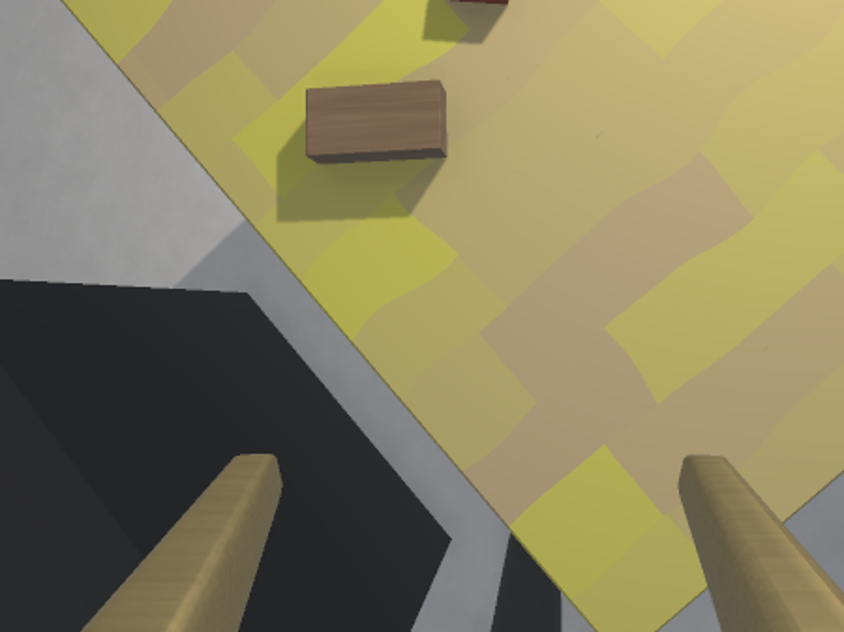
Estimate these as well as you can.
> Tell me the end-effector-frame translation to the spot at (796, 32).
right 7.1 inches, up 1.3 inches, forward 11.5 inches
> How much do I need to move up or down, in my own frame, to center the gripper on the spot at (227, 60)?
up 0.5 inches
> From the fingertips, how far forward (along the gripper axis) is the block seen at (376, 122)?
10.7 inches
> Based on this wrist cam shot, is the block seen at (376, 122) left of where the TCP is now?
yes
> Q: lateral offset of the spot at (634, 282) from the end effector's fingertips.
right 3.5 inches
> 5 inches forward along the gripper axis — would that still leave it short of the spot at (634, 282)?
yes
